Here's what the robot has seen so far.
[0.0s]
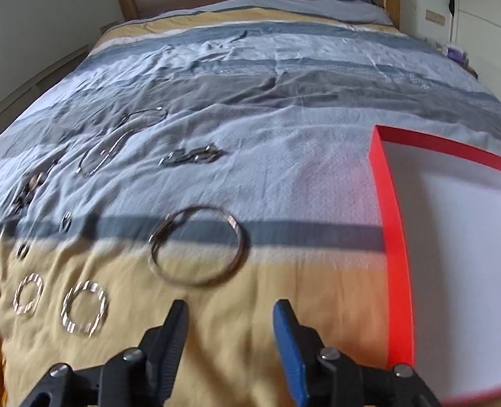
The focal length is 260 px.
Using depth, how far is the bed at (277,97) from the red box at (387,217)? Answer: about 233 millimetres
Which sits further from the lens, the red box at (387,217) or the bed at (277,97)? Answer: the bed
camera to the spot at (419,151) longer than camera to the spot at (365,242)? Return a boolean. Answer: true
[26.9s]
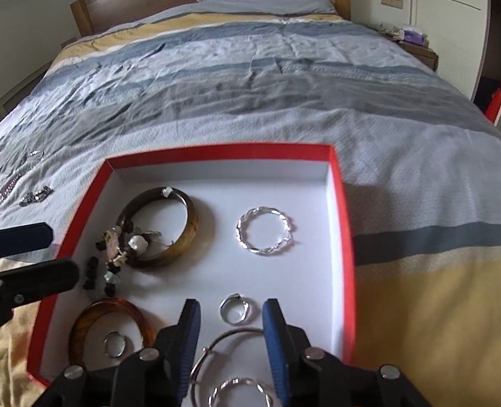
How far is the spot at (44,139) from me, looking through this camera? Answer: about 380 millimetres
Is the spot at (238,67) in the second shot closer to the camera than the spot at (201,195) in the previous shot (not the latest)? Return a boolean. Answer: false
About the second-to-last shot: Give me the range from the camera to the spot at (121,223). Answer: about 194 millimetres
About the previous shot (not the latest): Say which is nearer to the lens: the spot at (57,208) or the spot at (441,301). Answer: the spot at (441,301)
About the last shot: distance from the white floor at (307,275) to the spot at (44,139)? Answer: about 532 millimetres
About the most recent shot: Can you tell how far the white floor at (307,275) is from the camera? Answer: about 164 millimetres
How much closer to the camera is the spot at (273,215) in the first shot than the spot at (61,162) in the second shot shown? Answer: 118 millimetres
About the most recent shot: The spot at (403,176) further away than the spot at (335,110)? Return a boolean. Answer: false
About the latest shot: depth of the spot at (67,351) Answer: about 133 millimetres
